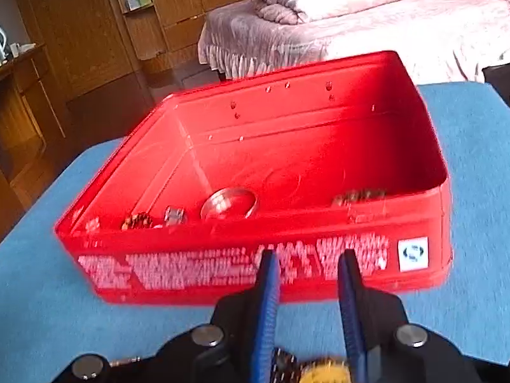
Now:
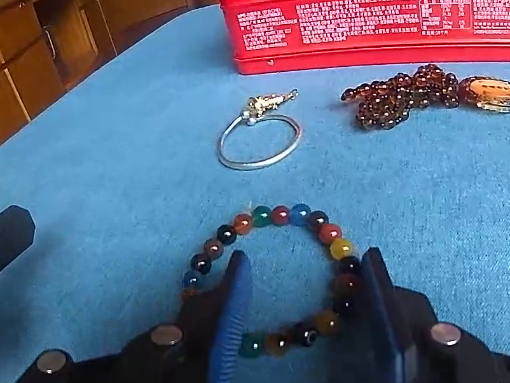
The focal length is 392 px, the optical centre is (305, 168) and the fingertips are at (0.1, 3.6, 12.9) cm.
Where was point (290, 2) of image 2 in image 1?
[120, 252]
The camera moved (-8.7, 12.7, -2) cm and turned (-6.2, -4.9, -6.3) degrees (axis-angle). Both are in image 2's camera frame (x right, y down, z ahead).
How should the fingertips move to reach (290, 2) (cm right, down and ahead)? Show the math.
Same point in image 1: (120, 252)
Lens distortion: too large to triangulate
Depth ~ 24.7 cm
Right of the camera ~ -1.1 cm
Down from the camera ~ -11.1 cm
Offset = (right, down, depth) - fingertips = (-1.1, -11.1, 24.7) - (0.1, 3.6, 12.9) = (-1.2, -14.7, 11.8) cm
Between the fingers? no
